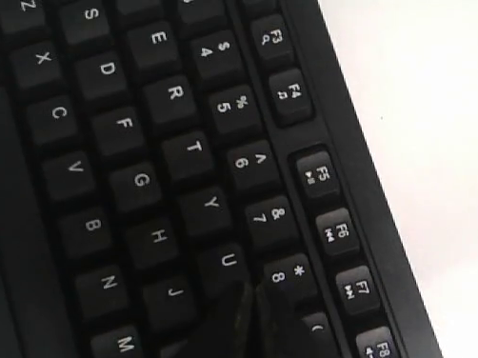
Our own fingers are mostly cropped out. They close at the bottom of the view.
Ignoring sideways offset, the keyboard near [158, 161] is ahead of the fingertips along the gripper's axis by 0.048 meters.
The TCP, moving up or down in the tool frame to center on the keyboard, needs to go 0.035 meters up.
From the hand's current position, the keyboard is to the left.
